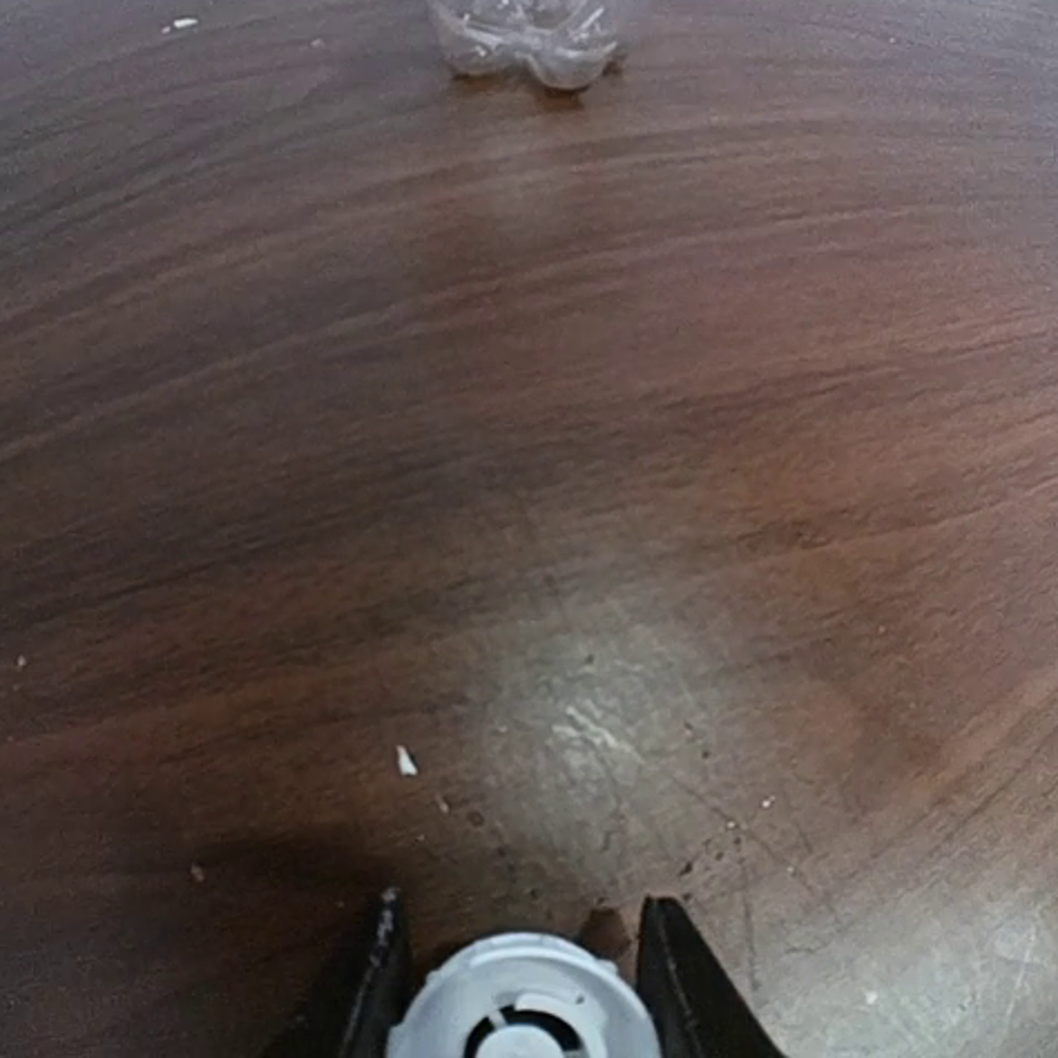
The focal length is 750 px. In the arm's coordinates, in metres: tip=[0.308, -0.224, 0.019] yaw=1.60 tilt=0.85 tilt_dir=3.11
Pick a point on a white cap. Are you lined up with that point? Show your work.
White cap: pixel (518, 996)
Going straight down, the gripper lands at: (523, 934)
Error right in the image ≈ -0.001 m
Error up in the image ≈ -0.008 m
Image right, in the arm's axes = (cos(yaw), sin(yaw)) = (cos(1.60), sin(1.60)) = (-0.029, 1.000)
Image up, in the arm's axes = (-sin(yaw), cos(yaw)) = (-1.000, -0.029)
Move = error right * image right + error up * image up = -0.001 * (-0.029, 1.000) + (-0.008) * (-1.000, -0.029) = (0.008, -0.001) m
New position = tip + move = (0.308, -0.224) + (0.008, -0.001) = (0.316, -0.225) m
Distance to move = sqrt(0.008^2 + (-0.001)^2) = 0.008 m
Lined up (within 0.02 m)? 0.008 < 0.02, so yes
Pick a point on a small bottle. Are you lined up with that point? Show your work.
Small bottle: pixel (563, 32)
Going straight down, the gripper lands at: (523, 934)
Error right in the image ≈ 0.010 m
Error up in the image ≈ 0.213 m
Image right, in the arm's axes = (cos(yaw), sin(yaw)) = (cos(1.60), sin(1.60)) = (-0.029, 1.000)
Image up, in the arm's axes = (-sin(yaw), cos(yaw)) = (-1.000, -0.029)
Move = error right * image right + error up * image up = 0.010 * (-0.029, 1.000) + 0.213 * (-1.000, -0.029) = (-0.213, 0.004) m
New position = tip + move = (0.308, -0.224) + (-0.213, 0.004) = (0.095, -0.220) m
Distance to move = sqrt((-0.213)^2 + 0.004^2) = 0.213 m
Lined up (within 0.02 m)? 0.213 >= 0.02, so no
